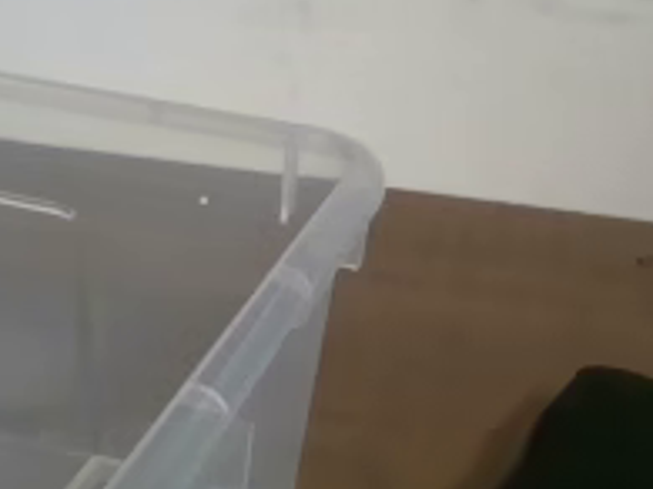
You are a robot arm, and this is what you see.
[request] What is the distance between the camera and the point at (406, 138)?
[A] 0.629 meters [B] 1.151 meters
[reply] A
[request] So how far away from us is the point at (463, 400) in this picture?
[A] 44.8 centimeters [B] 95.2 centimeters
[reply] A
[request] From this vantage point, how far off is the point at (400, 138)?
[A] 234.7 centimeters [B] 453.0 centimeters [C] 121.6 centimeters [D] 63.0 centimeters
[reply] D
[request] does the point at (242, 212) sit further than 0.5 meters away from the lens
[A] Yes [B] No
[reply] B
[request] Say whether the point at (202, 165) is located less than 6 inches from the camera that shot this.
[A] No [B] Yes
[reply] A
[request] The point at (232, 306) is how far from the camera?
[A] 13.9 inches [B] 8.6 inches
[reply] A
